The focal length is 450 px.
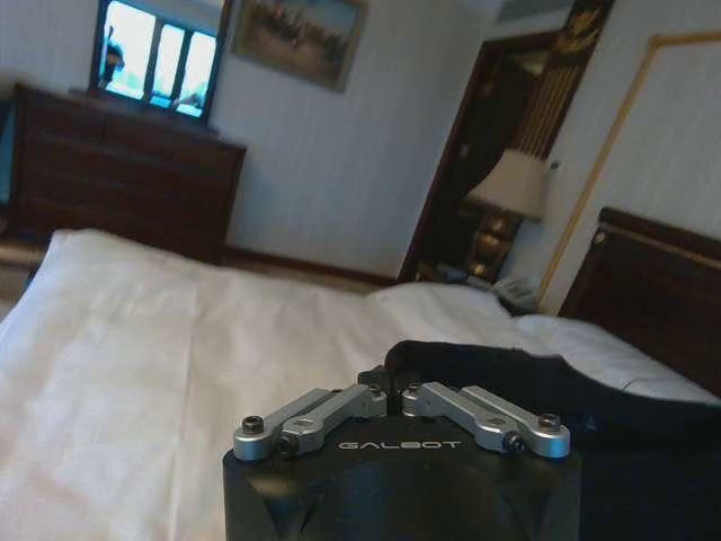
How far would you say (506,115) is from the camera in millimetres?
3225

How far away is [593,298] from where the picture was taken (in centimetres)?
210.0

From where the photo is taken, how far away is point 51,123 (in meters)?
2.309

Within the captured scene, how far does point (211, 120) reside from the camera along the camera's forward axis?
298.7 cm

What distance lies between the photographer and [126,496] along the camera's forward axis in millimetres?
561

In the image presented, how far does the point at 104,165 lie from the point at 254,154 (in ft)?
3.297

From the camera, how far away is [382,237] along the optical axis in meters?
3.753

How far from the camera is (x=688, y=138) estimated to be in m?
1.863

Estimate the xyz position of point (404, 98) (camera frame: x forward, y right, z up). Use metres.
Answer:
(3.371, 0.324, 1.357)

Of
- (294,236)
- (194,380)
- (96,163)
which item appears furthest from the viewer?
(294,236)

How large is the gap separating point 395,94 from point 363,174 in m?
0.639

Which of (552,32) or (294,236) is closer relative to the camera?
(552,32)

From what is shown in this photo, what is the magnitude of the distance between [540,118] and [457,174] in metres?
0.972

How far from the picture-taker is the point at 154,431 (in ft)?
2.211

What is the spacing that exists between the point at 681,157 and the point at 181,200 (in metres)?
2.564

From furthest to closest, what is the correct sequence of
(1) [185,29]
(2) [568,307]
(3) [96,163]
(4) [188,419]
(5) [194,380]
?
(1) [185,29]
(3) [96,163]
(2) [568,307]
(5) [194,380]
(4) [188,419]

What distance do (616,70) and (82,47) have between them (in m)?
2.980

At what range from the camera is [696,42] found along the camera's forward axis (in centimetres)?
191.0

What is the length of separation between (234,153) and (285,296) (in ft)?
5.362

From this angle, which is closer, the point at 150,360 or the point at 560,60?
the point at 150,360

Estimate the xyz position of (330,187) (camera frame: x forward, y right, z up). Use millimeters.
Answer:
(3446, -245, 692)

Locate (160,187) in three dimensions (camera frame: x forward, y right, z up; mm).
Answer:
(2599, -1184, 525)
